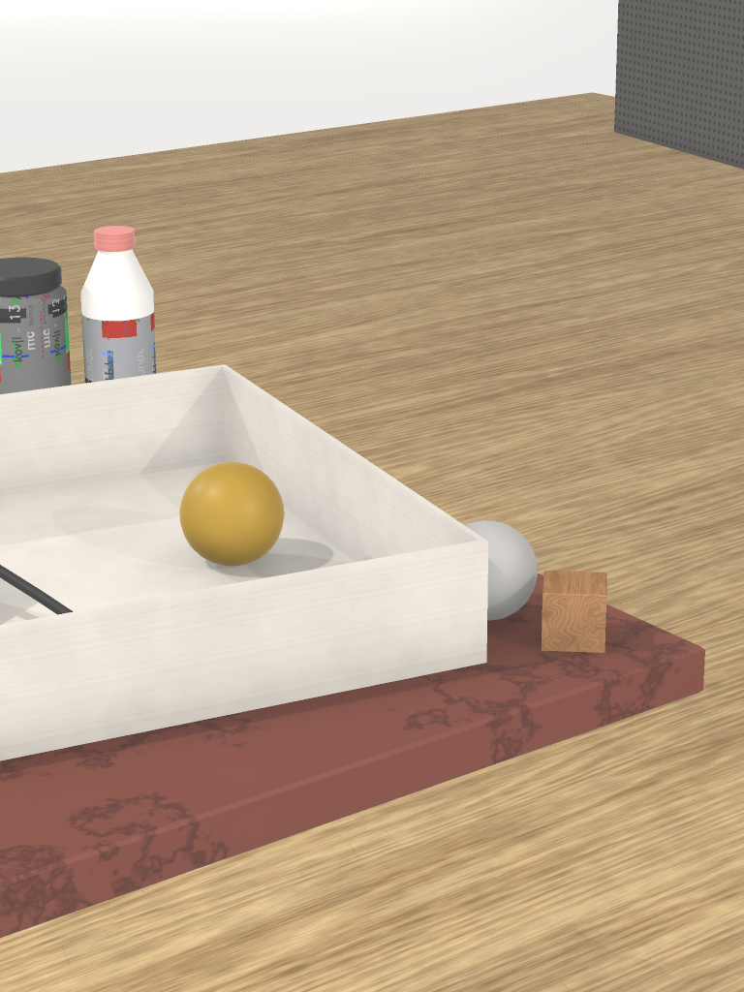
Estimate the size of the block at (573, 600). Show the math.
Physical size ≈ 4.8 cm
Opposite edges: (572, 651), (575, 572)
Apparent size = √((575 − 572)² + (651 − 572)²) = 79 px
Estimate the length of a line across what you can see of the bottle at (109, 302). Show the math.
Physical size ≈ 5.3 cm
Opposite edges: (82, 304), (153, 301)
Apparent size = √((153 − 82)² + (304 − 301)²) = 71 px
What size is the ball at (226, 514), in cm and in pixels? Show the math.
Physical size ≈ 6.5 cm
Opposite edges: (179, 514), (283, 514)
Apparent size = 283 − 179 = 104 px
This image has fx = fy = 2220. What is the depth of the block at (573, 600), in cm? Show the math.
Distance = focal length × physical size / apparent size = 2220 × 4.8 / 79 = 134.9 cm
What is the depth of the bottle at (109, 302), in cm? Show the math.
Distance = focal length × physical size / apparent size = 2220 × 5.3 / 71 = 165.7 cm
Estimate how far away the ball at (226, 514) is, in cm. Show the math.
Distance = focal length × physical size / apparent size = 2220 × 6.5 / 104 = 138.8 cm
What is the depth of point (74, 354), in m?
4.567
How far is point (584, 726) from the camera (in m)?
1.264
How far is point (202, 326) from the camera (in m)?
4.761
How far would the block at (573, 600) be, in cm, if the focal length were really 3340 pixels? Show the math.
Distance = focal length × physical size / apparent size = 3340 × 4.8 / 79 = 202.9 cm
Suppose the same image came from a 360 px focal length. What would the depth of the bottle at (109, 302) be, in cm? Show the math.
Distance = focal length × physical size / apparent size = 360 × 5.3 / 71 = 26.9 cm
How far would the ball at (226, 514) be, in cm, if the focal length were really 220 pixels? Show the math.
Distance = focal length × physical size / apparent size = 220 × 6.5 / 104 = 13.8 cm
